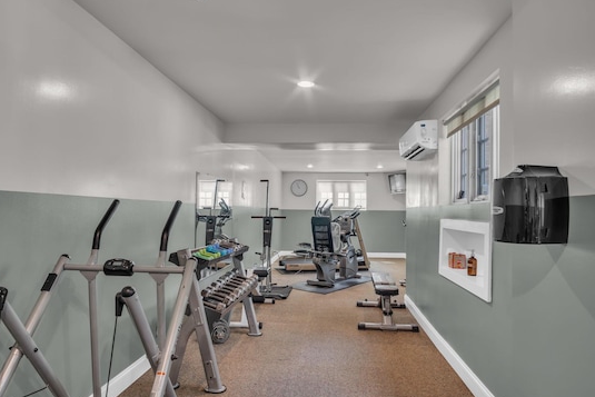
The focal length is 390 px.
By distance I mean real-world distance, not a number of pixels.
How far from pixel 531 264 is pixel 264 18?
6.60ft

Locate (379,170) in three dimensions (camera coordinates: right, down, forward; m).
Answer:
(2.23, -0.75, 10.41)

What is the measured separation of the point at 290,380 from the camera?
113 inches

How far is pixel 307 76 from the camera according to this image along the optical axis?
11.2 ft

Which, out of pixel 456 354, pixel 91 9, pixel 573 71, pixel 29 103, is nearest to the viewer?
pixel 573 71

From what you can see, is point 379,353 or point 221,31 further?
point 379,353

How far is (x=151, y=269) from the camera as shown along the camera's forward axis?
71.5 inches

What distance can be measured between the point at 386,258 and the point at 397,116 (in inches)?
258

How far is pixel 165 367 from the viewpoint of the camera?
1634 mm

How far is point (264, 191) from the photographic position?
27.6 feet

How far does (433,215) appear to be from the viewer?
390 centimetres

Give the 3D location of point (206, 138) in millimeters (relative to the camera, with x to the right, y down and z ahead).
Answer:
(-1059, -698, 4571)

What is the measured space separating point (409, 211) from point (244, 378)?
3078 mm

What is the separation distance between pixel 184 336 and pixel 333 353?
4.47 ft

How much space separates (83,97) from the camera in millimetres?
2356

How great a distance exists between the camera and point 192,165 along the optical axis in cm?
412

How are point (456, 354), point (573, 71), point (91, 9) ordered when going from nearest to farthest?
1. point (573, 71)
2. point (91, 9)
3. point (456, 354)

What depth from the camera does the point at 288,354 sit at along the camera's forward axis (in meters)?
3.40

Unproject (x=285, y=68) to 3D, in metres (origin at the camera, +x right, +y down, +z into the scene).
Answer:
(-0.10, -1.08, 3.24)

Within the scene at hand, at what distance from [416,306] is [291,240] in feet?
21.4

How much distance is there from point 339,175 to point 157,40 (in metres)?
8.54

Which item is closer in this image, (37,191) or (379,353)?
(37,191)

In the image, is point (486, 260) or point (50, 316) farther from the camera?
point (486, 260)
